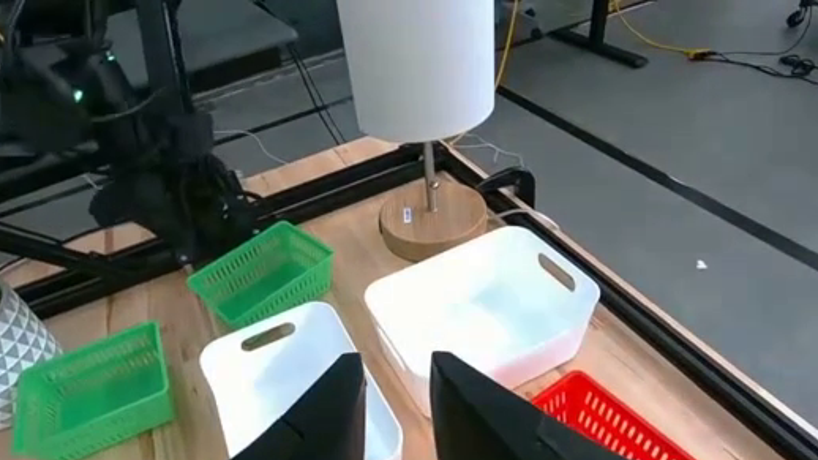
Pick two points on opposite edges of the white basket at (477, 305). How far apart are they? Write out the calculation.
Actual size: about 15.7 cm
Edge pixels: (459, 245), (519, 385)
Size in pixels = sqrt((519 - 459)^2 + (385 - 245)^2) = 152 px
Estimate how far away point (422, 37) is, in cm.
48.2
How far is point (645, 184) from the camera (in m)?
2.133
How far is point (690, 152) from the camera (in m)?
2.246
